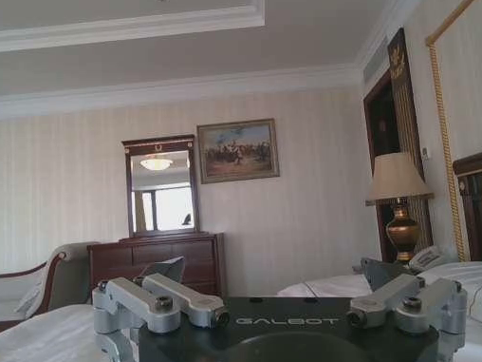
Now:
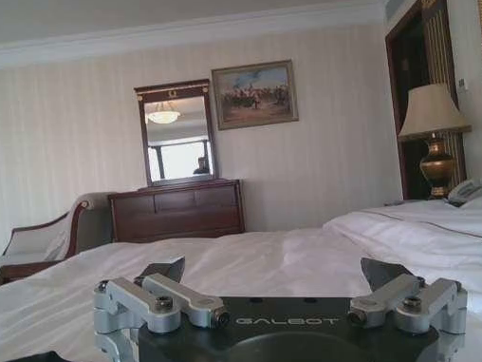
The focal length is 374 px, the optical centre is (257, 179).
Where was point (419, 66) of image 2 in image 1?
[395, 128]
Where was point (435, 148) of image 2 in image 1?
[399, 214]
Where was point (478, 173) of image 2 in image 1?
[442, 240]
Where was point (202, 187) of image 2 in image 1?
[180, 241]
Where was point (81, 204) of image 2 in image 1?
[58, 255]
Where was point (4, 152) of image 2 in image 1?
out of view
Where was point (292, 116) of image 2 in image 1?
[273, 172]
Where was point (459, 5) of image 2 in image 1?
[420, 80]
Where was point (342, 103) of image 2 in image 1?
[321, 160]
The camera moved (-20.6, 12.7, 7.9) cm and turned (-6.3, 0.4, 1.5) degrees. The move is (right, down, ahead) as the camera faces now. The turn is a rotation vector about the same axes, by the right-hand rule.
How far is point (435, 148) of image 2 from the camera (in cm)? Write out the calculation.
Match in image 1: (399, 214)
Lens distortion: small
Without the rotation = (399, 214) rotated by (6.3, -0.4, -1.5) degrees = (396, 169)
Shift in x = 396 - 435 = -39 px
Pixels from centre = 396 - 257 = 139 px
Depth = (focal length * move right - pixels from centre * move ahead) / shift = (374 * (-20.6) - 139 * 7.9) / (-39) = (-7704.4 - 1098.1) / (-39) = -8802.5 / (-39) = 225.7 cm
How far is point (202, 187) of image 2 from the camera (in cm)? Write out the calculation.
Match in image 1: (180, 241)
Lens distortion: small
Without the rotation = (180, 241) rotated by (6.3, -0.4, -1.5) degrees = (179, 201)
Shift in x = 179 - 202 = -23 px
Pixels from centre = 179 - 257 = -78 px
Depth = (focal length * move right - pixels from centre * move ahead) / shift = (374 * (-20.6) - (-78) * 7.9) / (-23) = (-7704.4 - (-616.2)) / (-23) = -7088.2 / (-23) = 308.2 cm
